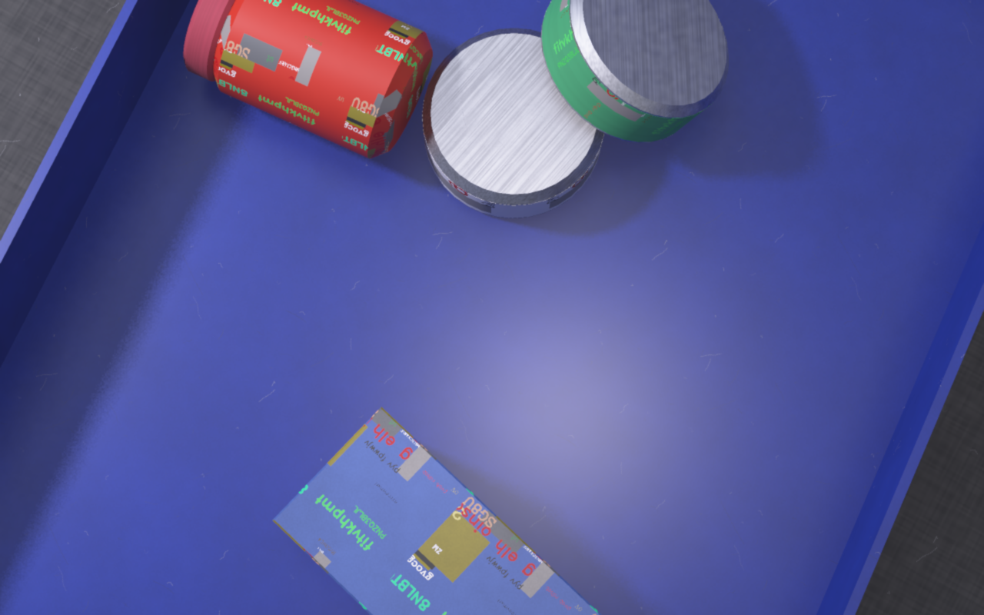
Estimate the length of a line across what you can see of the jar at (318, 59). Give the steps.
Actual span ≈ 11.0 cm
Edges: (196, 5), (416, 103)
Span in the image = √((416 - 196)² + (103 - 5)²) = 241 px
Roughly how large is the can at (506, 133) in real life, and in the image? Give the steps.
Actual span ≈ 8.7 cm
Edges: (454, 49), (553, 208)
Span in the image = √((553 - 454)² + (208 - 49)²) = 187 px
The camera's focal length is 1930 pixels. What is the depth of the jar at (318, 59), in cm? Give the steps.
Depth = focal length × actual span / span in the image = 1930 × 11.0 / 241 = 88.1 cm
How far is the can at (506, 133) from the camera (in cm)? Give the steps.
Depth = focal length × actual span / span in the image = 1930 × 8.7 / 187 = 89.8 cm
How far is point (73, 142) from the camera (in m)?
0.861
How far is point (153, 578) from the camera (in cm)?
88.4
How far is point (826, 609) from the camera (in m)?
0.862
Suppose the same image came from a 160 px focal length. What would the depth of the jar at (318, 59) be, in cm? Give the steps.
Depth = focal length × actual span / span in the image = 160 × 11.0 / 241 = 7.3 cm
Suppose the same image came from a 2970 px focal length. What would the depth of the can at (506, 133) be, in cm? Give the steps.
Depth = focal length × actual span / span in the image = 2970 × 8.7 / 187 = 138.2 cm
